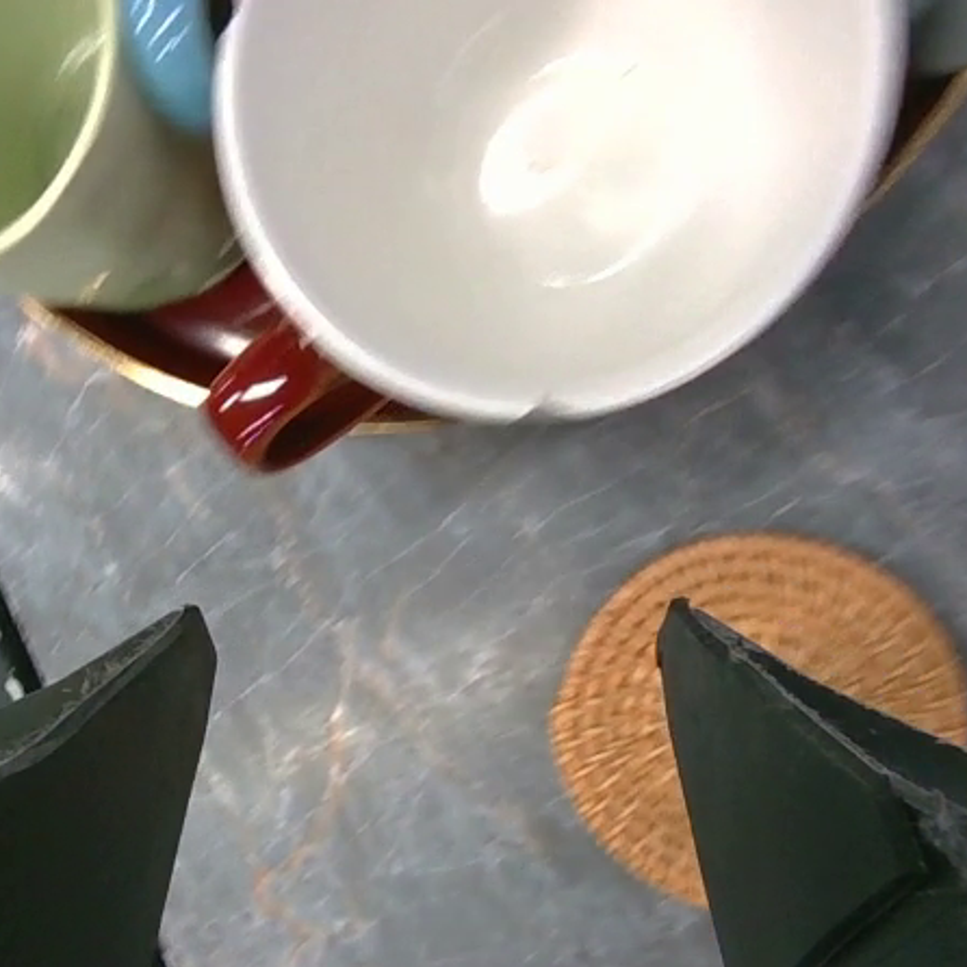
Give the distance from the end effector fingertips to the red-brown handle at <285, 406>.
Answer: roughly 5.5 centimetres
